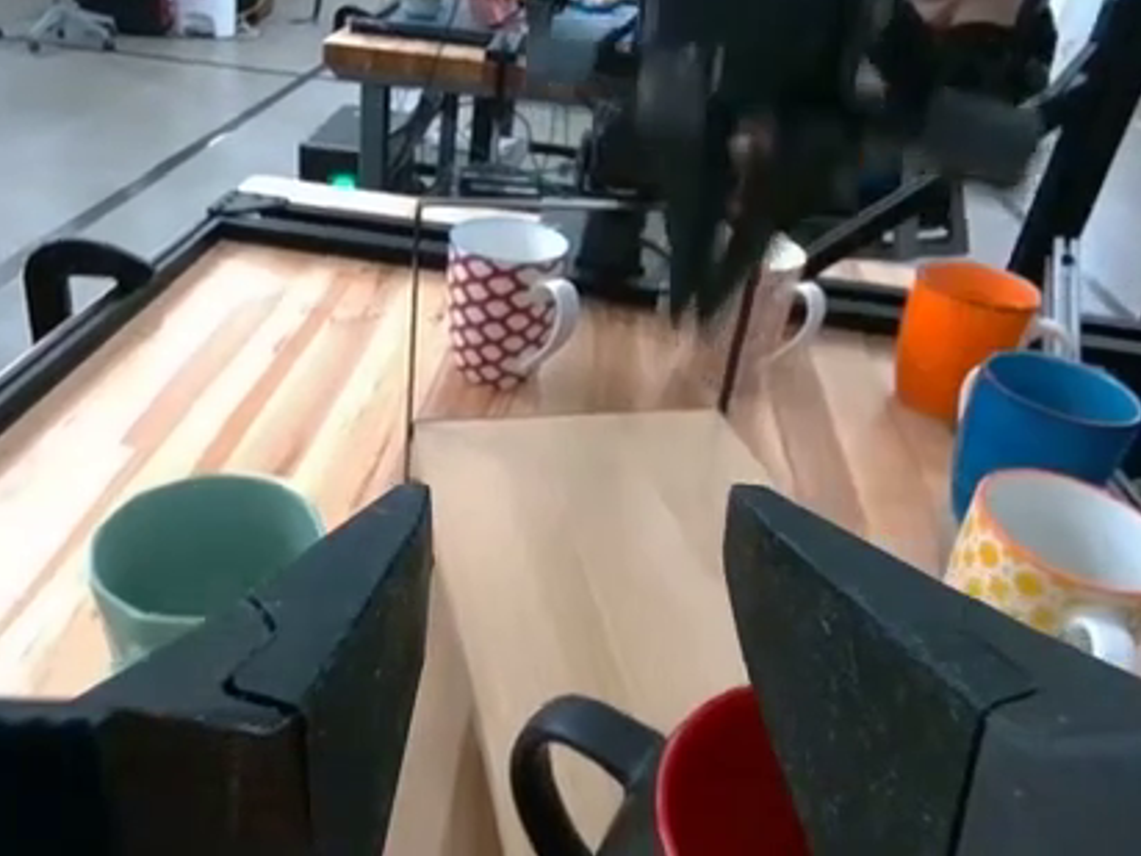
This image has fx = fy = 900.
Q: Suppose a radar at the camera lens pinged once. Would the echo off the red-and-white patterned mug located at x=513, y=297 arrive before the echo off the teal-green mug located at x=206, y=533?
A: no
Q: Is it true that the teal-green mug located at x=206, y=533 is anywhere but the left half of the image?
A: no
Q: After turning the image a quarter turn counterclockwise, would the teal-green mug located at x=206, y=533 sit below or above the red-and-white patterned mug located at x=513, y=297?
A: below
